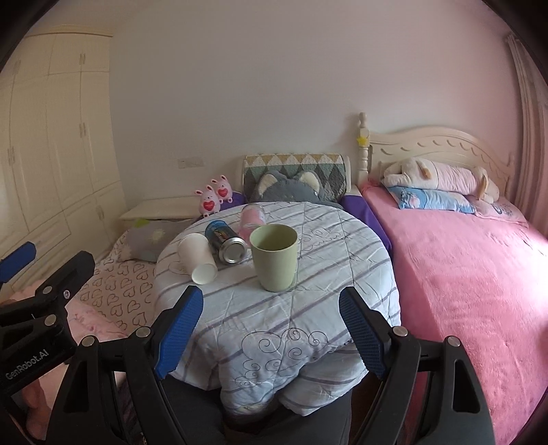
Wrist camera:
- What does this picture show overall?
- A bedroom seen from above a black gripper, with several cups on a quilt-covered surface and a pink bed on the right.
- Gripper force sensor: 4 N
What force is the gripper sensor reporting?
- 4 N
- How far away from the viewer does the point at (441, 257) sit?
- Roughly 0.602 m.
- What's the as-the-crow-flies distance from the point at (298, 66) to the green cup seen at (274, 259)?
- Somewhere around 1.444 m.
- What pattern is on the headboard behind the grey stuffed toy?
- Diamond shapes
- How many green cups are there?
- One
